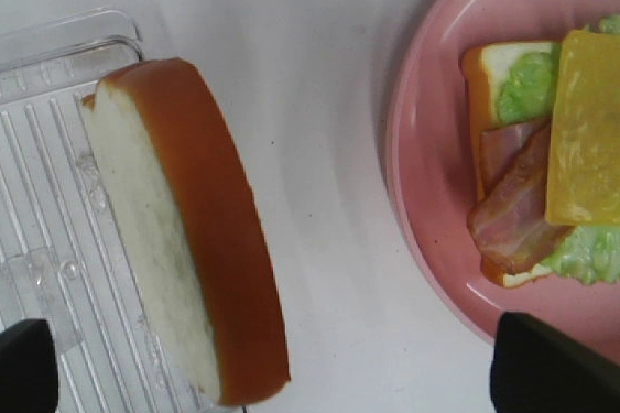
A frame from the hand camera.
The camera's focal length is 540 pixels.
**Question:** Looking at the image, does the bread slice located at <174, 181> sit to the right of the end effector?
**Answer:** No.

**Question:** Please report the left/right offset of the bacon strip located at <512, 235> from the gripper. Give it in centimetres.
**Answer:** Estimate: 10.4cm right.

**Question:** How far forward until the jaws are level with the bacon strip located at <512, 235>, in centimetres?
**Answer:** That'd be 11.4cm.

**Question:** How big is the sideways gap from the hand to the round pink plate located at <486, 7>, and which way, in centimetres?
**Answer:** Looks like 10.0cm right.

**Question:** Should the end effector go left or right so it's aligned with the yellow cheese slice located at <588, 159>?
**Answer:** Going by the photo, right.

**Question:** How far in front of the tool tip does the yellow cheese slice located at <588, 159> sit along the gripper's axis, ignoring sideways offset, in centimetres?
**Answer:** 12.3cm forward.

